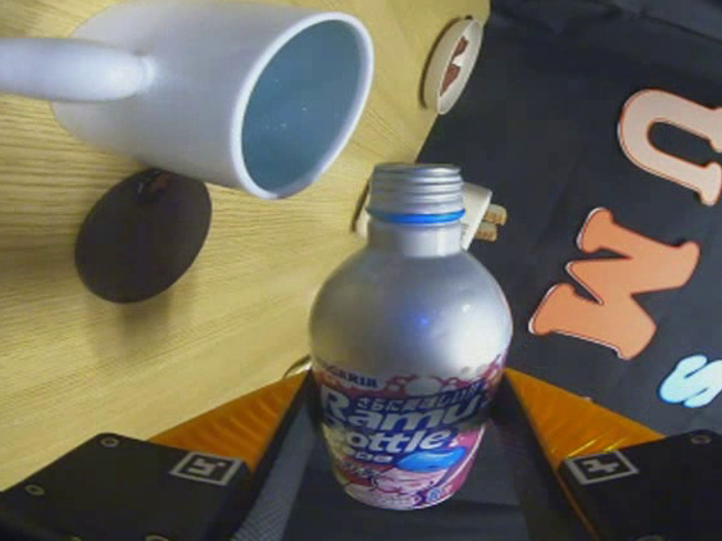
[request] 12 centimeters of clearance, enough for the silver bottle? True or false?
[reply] true
